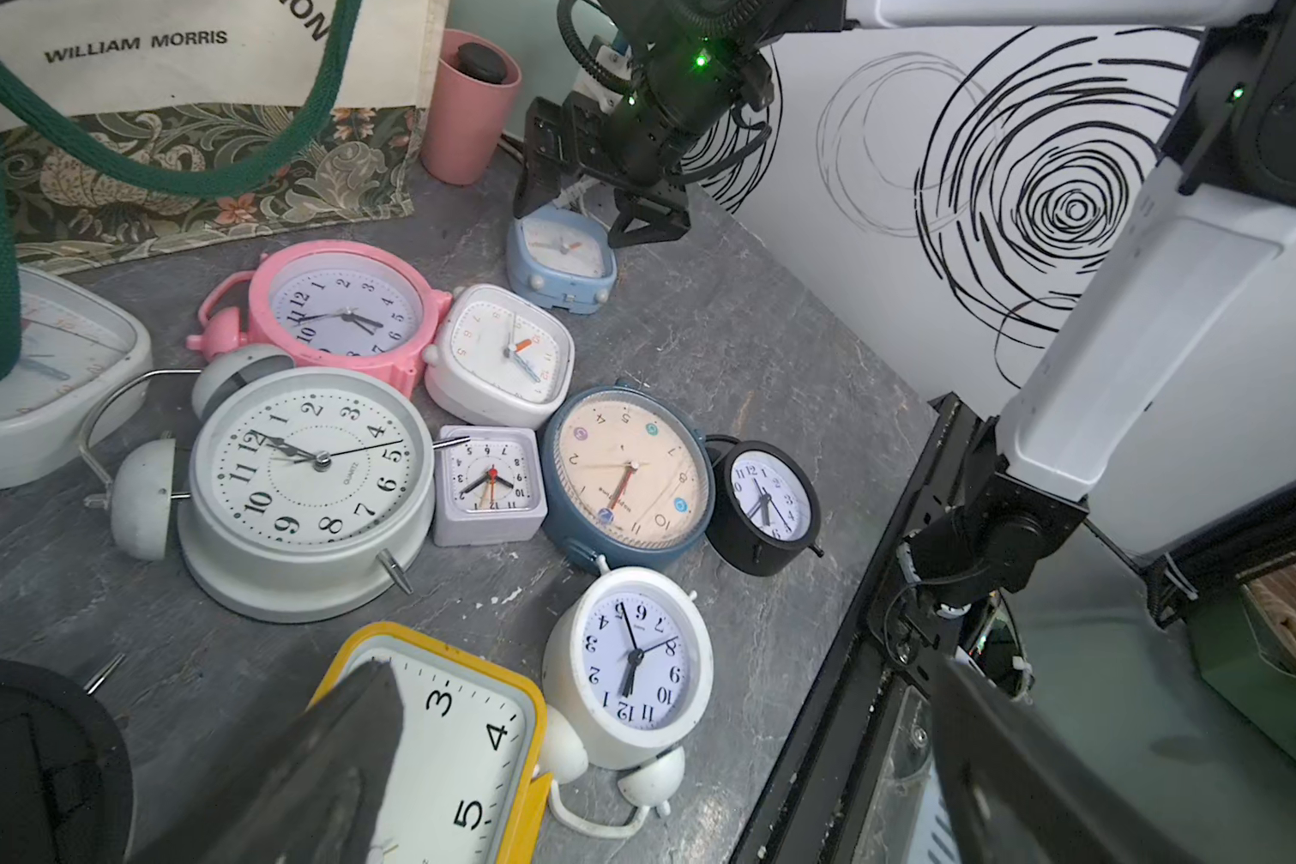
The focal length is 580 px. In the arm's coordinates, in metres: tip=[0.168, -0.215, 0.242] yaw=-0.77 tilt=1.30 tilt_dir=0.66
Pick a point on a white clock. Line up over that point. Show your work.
White clock: pixel (26, 407)
Going straight down, the gripper lands: below the image
Offset right in the image ≈ -0.209 m
Offset up in the image ≈ 0.134 m
Image right, in the arm's axes = (cos(yaw), sin(yaw)) = (cos(-0.77), sin(-0.77)) = (0.718, -0.696)
Image up, in the arm's axes = (-sin(yaw), cos(yaw)) = (0.696, 0.718)
Move = offset right × image right + offset up × image up = -0.209 × (0.718, -0.696) + 0.134 × (0.696, 0.718) = (-0.057, 0.242) m
Goal = tip + move = (0.168, -0.215) + (-0.057, 0.242) = (0.111, 0.027) m
Length of the move = √((-0.057)² + 0.242²) = 0.249 m
Lined up before the move (within 0.02 m)? 0.249 ≥ 0.02, so no
